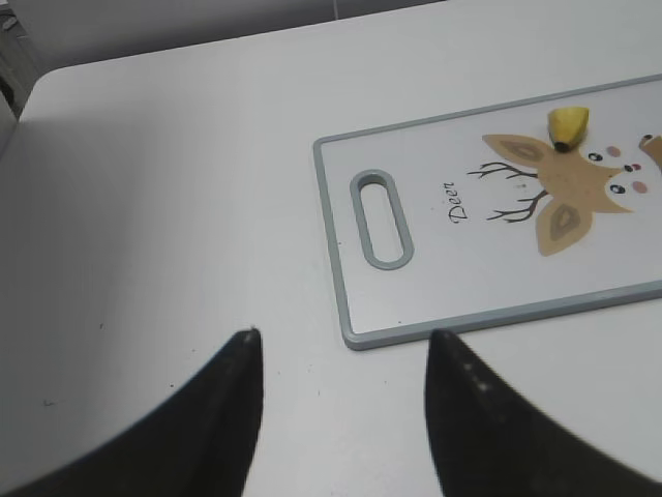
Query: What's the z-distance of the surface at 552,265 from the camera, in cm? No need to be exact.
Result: Around 38 cm
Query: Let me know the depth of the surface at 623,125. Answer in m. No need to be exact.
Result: Around 0.46 m
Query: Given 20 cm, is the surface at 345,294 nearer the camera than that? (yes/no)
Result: No
